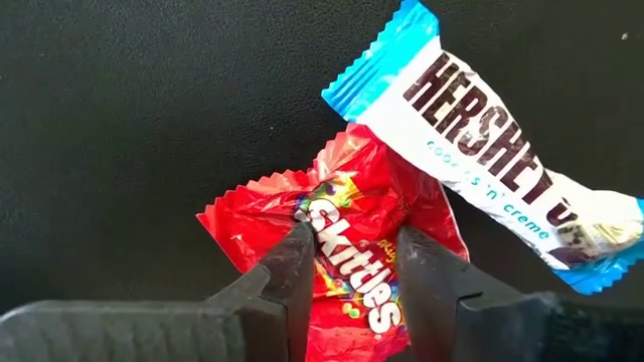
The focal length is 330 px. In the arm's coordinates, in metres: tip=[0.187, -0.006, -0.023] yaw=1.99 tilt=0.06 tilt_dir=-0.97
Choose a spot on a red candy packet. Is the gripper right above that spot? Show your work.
Red candy packet: at (342, 241)
Going straight down, the gripper lands at: (354, 240)
Offset right in the picture: about -0.004 m
Offset up in the picture: about 0.001 m
Picture right, in the arm's axes = (cos(yaw), sin(yaw)) = (cos(1.99), sin(1.99)) = (-0.407, 0.913)
Picture up, in the arm's axes = (-sin(yaw), cos(yaw)) = (-0.913, -0.407)
Move = offset right * picture right + offset up * picture up = -0.004 * (-0.407, 0.913) + 0.001 * (-0.913, -0.407) = (0.001, -0.004) m
New position = tip + move = (0.187, -0.006) + (0.001, -0.004) = (0.188, -0.010) m
Distance to move = sqrt(0.001^2 + (-0.004)^2) = 0.004 m
Lined up (within 0.02 m)? 0.004 < 0.02, so yes
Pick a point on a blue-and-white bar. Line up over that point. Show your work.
Blue-and-white bar: at (503, 162)
Going straight down, the gripper lands at: (354, 240)
Offset right in the picture: about 0.040 m
Offset up in the picture: about 0.029 m
Picture right, in the arm's axes = (cos(yaw), sin(yaw)) = (cos(1.99), sin(1.99)) = (-0.407, 0.913)
Picture up, in the arm's axes = (-sin(yaw), cos(yaw)) = (-0.913, -0.407)
Move = offset right * picture right + offset up * picture up = 0.040 * (-0.407, 0.913) + 0.029 * (-0.913, -0.407) = (-0.043, 0.025) m
New position = tip + move = (0.187, -0.006) + (-0.043, 0.025) = (0.144, 0.019) m
Distance to move = sqrt((-0.043)^2 + 0.025^2) = 0.050 m
Already lined up (within 0.02 m)? 0.050 >= 0.02, so no
